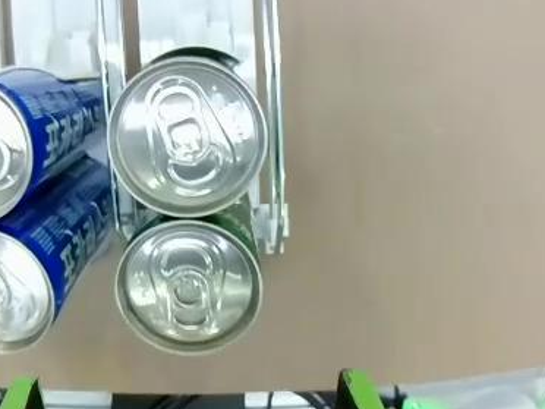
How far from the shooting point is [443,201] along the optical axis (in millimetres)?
336

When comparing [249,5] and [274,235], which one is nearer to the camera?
[249,5]

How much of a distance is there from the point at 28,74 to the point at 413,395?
50.4cm

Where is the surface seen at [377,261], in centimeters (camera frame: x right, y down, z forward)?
(6.8, 3.7, 34.2)

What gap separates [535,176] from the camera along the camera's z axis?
33.7cm

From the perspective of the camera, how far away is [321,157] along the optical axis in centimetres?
32.1

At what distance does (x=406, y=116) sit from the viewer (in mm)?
318

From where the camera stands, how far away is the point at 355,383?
127 millimetres

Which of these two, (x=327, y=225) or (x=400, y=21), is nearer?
(x=400, y=21)

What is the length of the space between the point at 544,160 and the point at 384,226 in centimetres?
12.4

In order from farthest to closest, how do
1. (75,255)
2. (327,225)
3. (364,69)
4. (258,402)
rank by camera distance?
(258,402)
(327,225)
(364,69)
(75,255)

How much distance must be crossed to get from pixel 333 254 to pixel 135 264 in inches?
7.13

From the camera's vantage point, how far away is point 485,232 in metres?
0.344

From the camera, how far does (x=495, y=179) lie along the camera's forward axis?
33.5 centimetres

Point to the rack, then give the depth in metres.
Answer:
(264, 28), 0.295 metres

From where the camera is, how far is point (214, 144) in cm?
16.8

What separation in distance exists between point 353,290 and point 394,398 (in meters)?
0.262

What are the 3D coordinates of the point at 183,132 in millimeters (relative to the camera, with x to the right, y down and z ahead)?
(-28, -23, 166)
